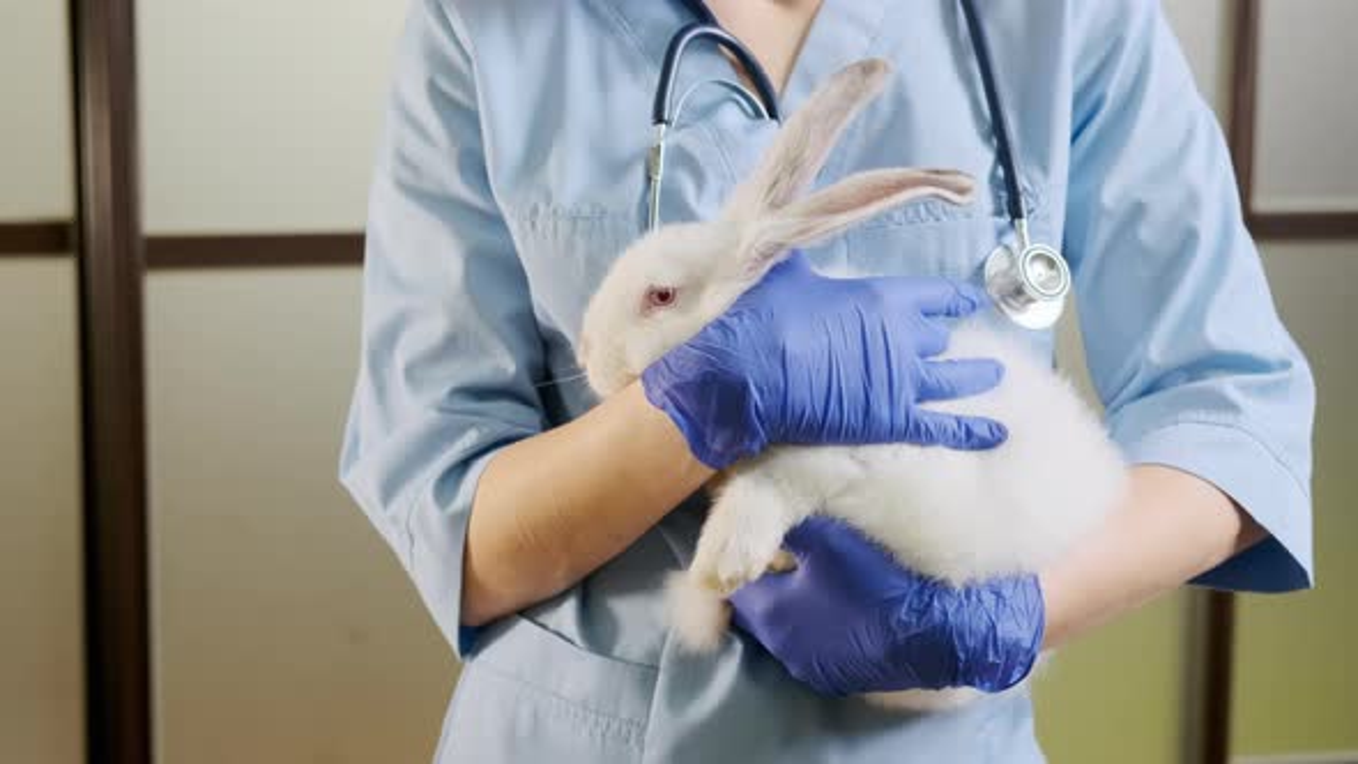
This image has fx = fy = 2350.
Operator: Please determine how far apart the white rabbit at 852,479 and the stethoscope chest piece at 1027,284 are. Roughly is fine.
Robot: 18 cm
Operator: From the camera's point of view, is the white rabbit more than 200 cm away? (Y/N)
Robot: N
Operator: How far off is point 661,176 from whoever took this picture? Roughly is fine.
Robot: 135 cm
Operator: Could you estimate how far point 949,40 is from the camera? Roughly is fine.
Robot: 141 cm
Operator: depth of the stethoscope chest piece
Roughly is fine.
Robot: 132 cm
